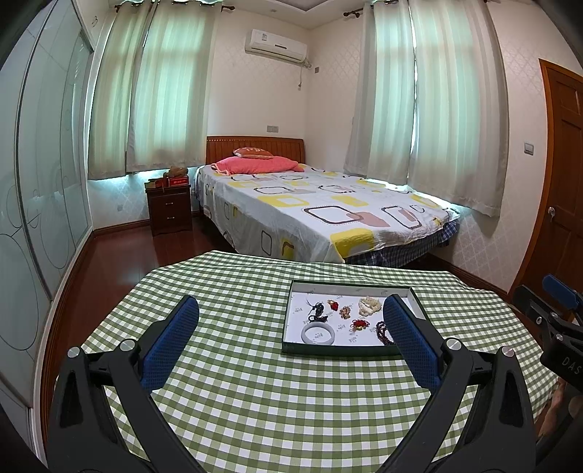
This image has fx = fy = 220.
Could you work out the distance between point 131,211 and point 154,235? In m, please. Reply in plain English.
Answer: Looks like 0.5 meters.
Can you tell how far point 369,92 is from the camera? In m, please. Reply in plain English.
Answer: Around 1.9 meters.
between point 194,103 and point 445,230 which is further from camera
Reply in plain English.
Answer: It's point 194,103.
Range to point 154,235? In m, please. Reply in plain English.
Answer: I'd estimate 2.0 meters.
What distance separates point 131,211 from the camera? In m, please. Reply in plain English.
Answer: About 2.1 meters.
For point 366,199 and point 443,316, which is farther from the camera? Reply in plain English.
Answer: Point 366,199 is more distant.
Checking: how far is point 445,230 from point 443,316? In m, please. Reply in plain English.
Answer: That's roughly 1.2 meters.
